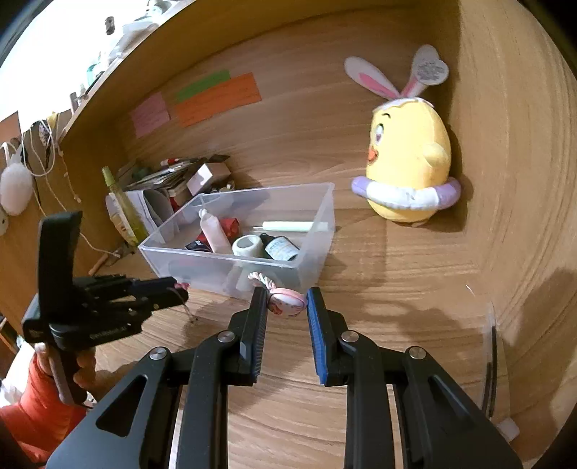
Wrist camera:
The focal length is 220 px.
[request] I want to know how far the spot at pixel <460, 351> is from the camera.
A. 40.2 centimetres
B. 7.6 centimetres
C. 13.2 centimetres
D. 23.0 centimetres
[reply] C
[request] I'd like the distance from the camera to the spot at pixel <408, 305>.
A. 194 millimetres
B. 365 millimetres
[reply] A
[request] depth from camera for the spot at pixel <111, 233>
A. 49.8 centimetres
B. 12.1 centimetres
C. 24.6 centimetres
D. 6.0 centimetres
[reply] A
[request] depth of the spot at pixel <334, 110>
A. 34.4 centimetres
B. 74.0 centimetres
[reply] A
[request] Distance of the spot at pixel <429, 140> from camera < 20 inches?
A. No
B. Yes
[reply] B
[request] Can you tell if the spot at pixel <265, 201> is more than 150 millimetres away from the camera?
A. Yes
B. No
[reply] A
